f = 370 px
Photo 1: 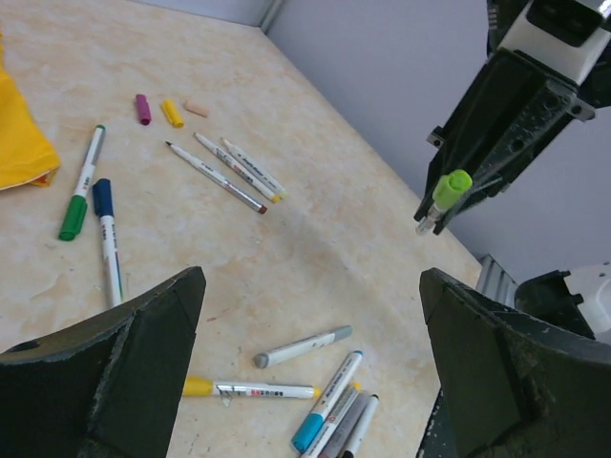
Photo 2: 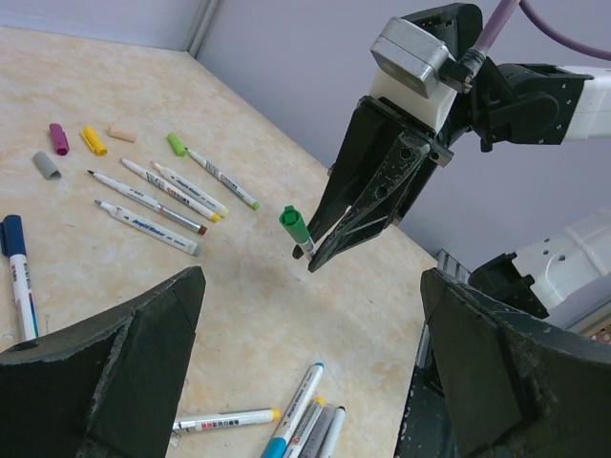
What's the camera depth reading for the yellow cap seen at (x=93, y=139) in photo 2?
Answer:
42.0 centimetres
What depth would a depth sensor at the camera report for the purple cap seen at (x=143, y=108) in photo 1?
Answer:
42.0 centimetres
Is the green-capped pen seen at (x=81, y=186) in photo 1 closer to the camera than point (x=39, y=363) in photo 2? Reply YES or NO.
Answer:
NO
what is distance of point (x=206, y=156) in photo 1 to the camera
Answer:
44.9 centimetres
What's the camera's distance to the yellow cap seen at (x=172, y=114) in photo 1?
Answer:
44.6 centimetres
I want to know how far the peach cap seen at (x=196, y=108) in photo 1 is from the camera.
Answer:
48.7 centimetres
